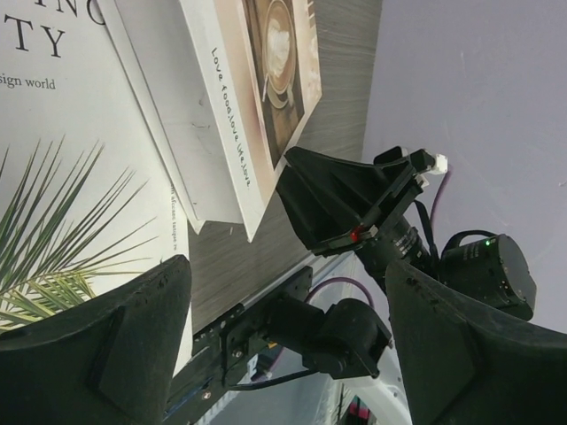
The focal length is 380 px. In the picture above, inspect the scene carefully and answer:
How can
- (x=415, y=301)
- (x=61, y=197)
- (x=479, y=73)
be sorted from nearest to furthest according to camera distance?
(x=415, y=301) < (x=61, y=197) < (x=479, y=73)

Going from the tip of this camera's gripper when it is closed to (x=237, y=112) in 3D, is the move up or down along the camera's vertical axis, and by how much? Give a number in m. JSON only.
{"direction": "up", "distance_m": 0.077}

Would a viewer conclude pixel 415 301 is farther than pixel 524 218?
No

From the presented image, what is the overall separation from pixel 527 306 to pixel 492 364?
27.6cm

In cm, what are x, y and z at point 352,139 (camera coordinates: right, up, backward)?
(11.1, 11.8, -61.6)

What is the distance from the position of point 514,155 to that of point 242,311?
0.47 meters

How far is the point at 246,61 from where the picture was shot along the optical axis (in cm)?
23.1

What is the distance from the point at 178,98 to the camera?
198mm

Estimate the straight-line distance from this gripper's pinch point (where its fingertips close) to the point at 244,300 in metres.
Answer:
0.33

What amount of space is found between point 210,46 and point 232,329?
1.060 feet

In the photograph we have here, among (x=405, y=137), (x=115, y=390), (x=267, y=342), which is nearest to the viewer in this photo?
(x=115, y=390)

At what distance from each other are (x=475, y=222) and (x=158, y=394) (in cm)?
63.5

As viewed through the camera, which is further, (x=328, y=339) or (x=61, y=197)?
(x=328, y=339)

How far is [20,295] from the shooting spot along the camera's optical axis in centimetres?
15.6

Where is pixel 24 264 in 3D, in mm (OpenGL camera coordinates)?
(-104, -21, -156)

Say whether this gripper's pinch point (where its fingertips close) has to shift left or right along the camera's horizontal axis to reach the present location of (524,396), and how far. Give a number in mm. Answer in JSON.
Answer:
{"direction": "right", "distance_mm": 36}

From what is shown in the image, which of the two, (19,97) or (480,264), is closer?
(19,97)

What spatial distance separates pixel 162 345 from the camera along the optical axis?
0.12m

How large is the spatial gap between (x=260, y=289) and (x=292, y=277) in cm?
7.1

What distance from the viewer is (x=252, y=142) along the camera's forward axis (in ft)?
0.83

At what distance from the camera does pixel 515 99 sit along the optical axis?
55.3 cm

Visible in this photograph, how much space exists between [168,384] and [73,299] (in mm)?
86

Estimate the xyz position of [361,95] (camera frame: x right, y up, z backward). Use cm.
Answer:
(12.6, 18.7, -60.8)

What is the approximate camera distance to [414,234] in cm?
34.0

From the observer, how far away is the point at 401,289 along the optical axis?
0.400 ft

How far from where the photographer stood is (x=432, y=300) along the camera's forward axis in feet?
0.31

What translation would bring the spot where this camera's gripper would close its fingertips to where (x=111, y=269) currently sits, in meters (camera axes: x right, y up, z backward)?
(-0.091, -0.011, -0.051)
